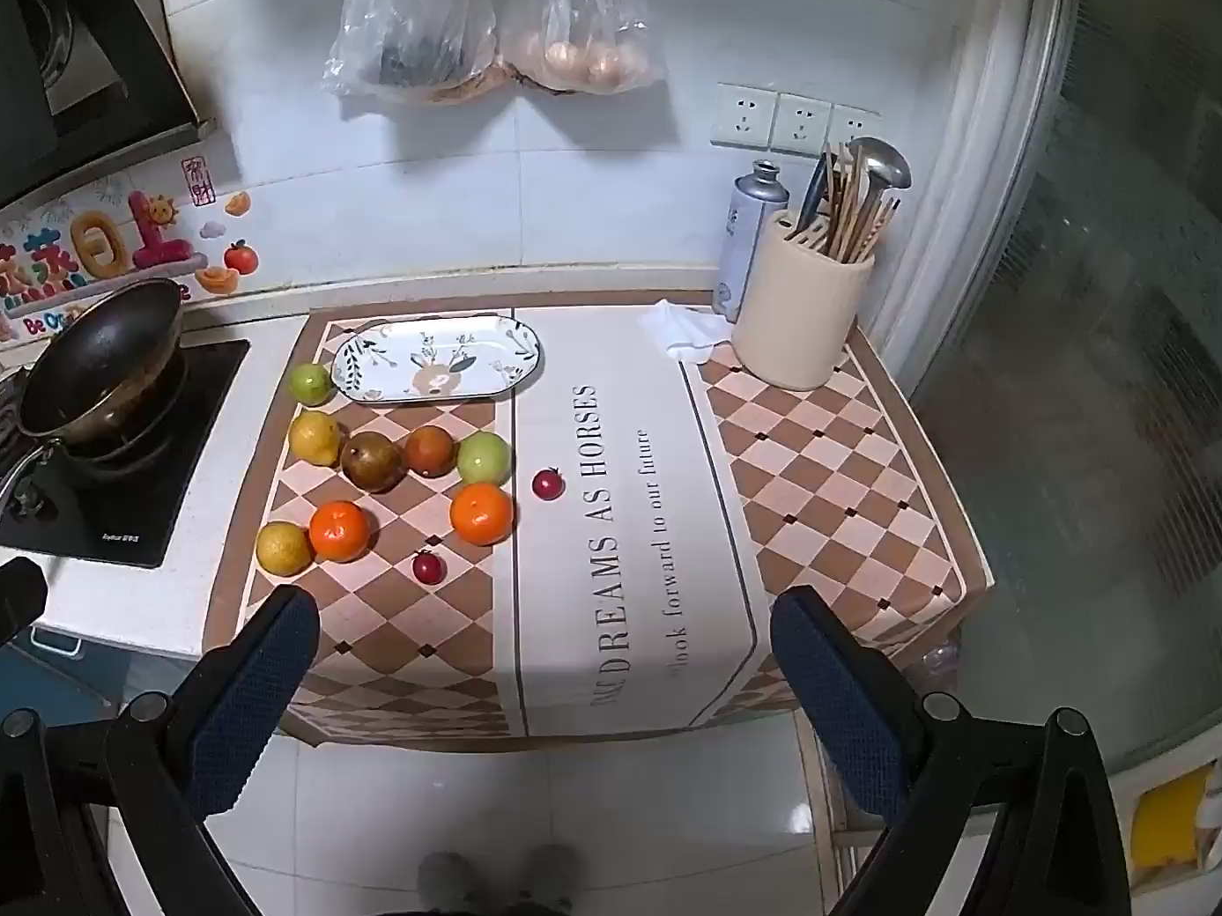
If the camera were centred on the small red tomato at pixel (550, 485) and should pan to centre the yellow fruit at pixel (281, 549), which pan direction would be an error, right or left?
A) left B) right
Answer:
B
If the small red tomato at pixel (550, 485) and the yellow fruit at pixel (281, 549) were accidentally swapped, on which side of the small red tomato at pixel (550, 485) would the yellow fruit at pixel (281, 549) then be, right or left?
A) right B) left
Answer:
A
